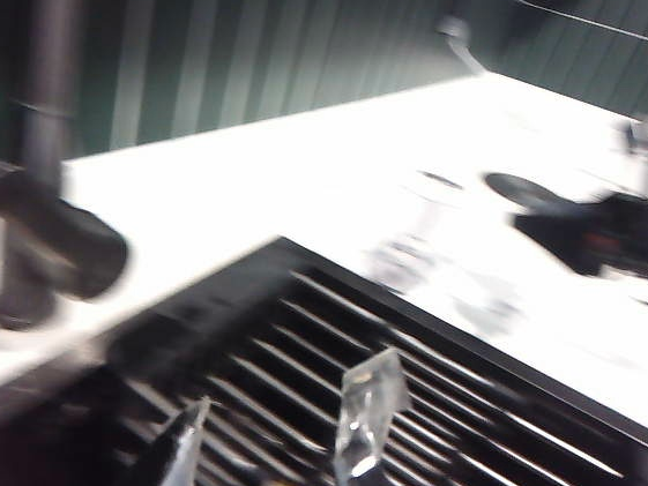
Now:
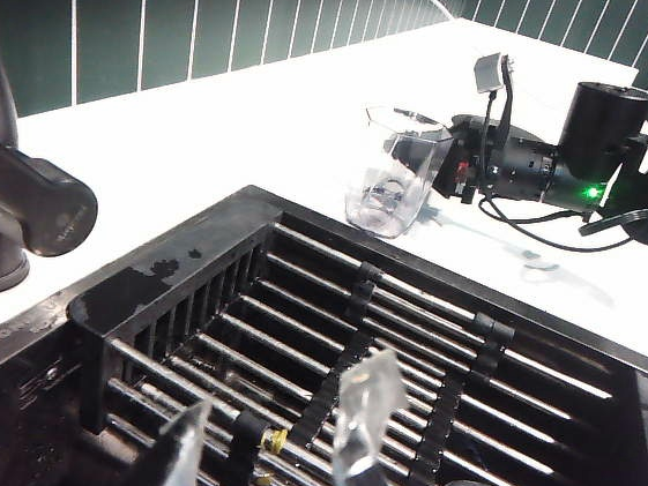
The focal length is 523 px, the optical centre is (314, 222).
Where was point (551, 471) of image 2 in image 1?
out of view
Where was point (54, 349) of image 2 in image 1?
[80, 385]
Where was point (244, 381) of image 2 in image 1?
[252, 425]
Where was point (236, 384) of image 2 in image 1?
[244, 428]
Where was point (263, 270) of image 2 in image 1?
[281, 317]
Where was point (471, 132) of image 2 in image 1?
moved
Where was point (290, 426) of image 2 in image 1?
[294, 475]
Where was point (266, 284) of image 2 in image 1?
[282, 330]
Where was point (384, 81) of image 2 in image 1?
[409, 132]
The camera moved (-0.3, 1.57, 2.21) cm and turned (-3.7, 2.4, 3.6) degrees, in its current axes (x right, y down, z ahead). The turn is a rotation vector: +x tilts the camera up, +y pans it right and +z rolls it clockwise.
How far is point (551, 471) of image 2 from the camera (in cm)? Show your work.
Same point in image 1: out of view, so can't triangulate
Depth ≈ 37.2 cm
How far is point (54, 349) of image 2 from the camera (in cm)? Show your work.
Same point in image 1: (80, 385)
Lens distortion: small
Without the rotation = (80, 385) rotated by (3.7, -2.4, -3.6) degrees = (68, 366)
Shift in y = 366 − 349 = 17 px
Pixels from centre = 366 − 222 = 144 px
Depth = (focal length × move down − pixels from centre × move ahead) / shift = (523 × 1.57 − 144 × 2.21) / 17 = (821.11 − 318.24) / 17 = 502.87 / 17 = 29.6 cm
